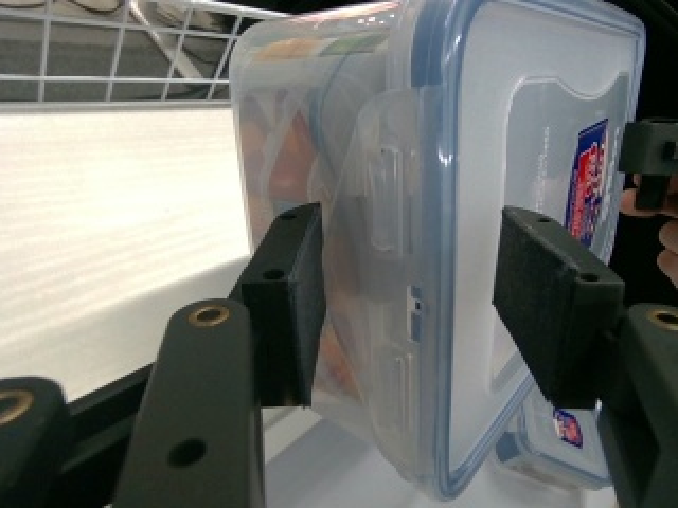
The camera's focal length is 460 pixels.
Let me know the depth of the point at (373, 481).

373 mm, roughly.

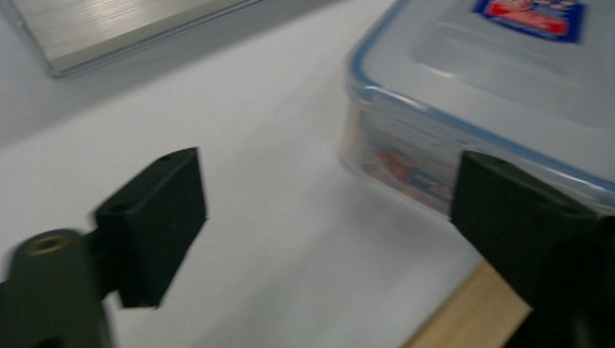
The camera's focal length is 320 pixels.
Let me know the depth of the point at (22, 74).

220 mm, roughly.

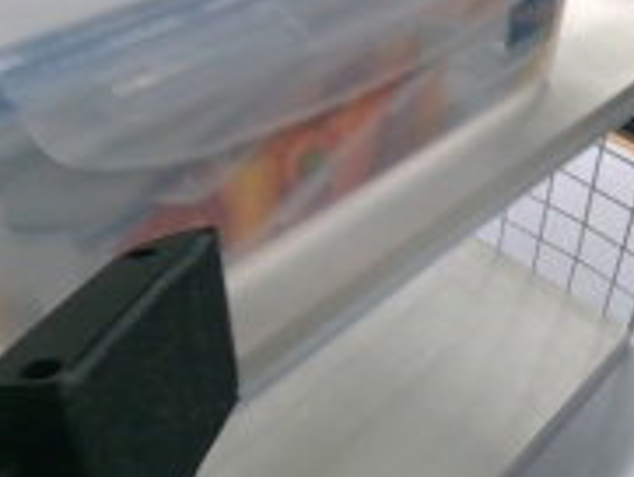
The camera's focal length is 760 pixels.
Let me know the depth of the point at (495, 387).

378 mm, roughly.

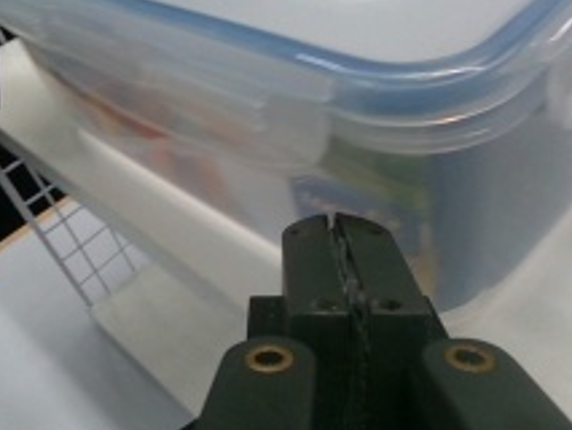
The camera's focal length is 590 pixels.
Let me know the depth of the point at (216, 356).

368 mm, roughly.

